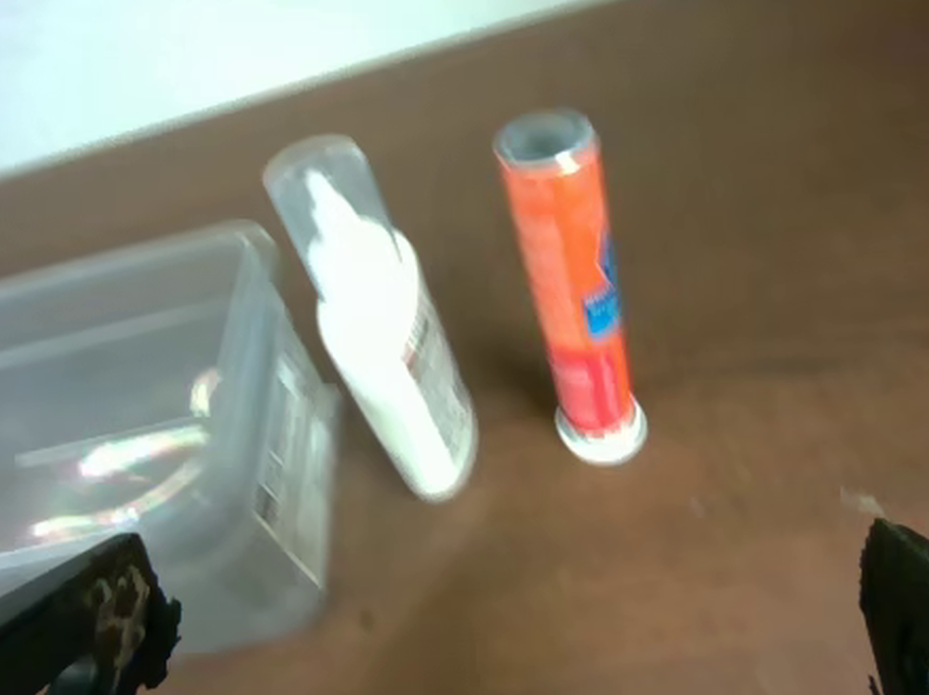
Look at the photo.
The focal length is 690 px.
Question: How far ahead of the fingertips is the bottle at column 386, row 344, measured along the gripper's pointing direction?
Answer: Around 0.129 meters

Question: how far is the container at column 544, row 142 away from the gripper tips
Answer: Around 0.130 meters

Question: If I wanted my jaws lined up with the bottle at column 386, row 344, how far would I slide sideways?
Answer: Left by 0.032 meters

